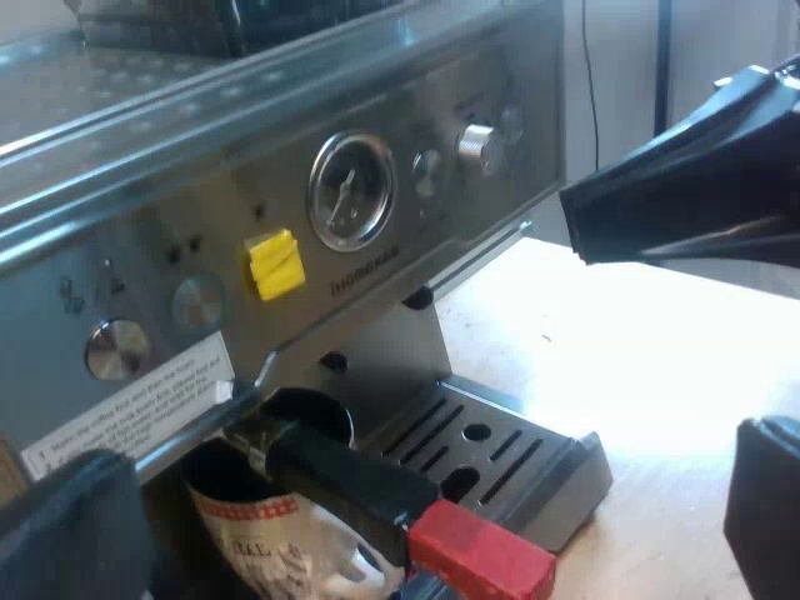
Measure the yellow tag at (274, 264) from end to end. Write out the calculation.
Actual size ≈ 2.1 cm
Opposite edges: (265, 235), (284, 294)
Apparent size = √((284 - 265)² + (294 - 235)²) = 62 px
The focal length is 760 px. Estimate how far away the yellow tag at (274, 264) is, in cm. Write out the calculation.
Depth = focal length · actual size / apparent size = 760 · 2.1 / 62 = 25.7 cm
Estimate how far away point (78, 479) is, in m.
0.104
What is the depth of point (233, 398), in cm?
26.1
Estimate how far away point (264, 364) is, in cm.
26.7
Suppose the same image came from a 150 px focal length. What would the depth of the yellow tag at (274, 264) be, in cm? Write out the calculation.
Depth = focal length · actual size / apparent size = 150 · 2.1 / 62 = 5.1 cm
